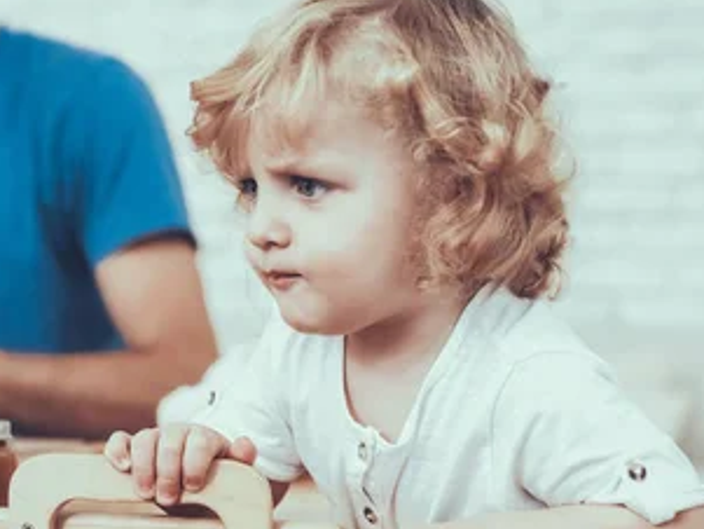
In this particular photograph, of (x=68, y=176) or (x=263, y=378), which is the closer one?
(x=263, y=378)

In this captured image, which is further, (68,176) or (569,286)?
(569,286)

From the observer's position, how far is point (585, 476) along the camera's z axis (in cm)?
109

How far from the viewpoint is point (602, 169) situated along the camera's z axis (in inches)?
148

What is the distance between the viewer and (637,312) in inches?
147

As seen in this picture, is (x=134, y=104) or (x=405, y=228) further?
(x=134, y=104)

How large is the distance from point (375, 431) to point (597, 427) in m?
0.18

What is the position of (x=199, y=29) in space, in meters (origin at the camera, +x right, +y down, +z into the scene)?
(-0.40, -0.62, 4.10)

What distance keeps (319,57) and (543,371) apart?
0.92 feet

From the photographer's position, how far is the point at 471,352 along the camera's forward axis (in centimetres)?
118

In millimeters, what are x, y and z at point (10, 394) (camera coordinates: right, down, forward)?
(-386, 147, 1752)

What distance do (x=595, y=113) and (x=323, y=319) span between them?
2689 millimetres

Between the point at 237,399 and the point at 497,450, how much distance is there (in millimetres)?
249

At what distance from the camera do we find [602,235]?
375cm

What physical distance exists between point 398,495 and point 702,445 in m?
2.40

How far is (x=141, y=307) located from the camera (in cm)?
192

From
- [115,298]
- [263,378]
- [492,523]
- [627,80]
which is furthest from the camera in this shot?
[627,80]

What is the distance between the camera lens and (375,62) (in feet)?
3.78

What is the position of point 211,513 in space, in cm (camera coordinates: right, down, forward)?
(-11, 19, 121)

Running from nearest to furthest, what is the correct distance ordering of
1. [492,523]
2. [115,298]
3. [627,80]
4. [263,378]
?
[492,523] < [263,378] < [115,298] < [627,80]

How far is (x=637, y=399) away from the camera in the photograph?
3070mm

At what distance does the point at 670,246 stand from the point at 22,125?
2086 mm

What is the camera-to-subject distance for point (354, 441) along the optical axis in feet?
3.97
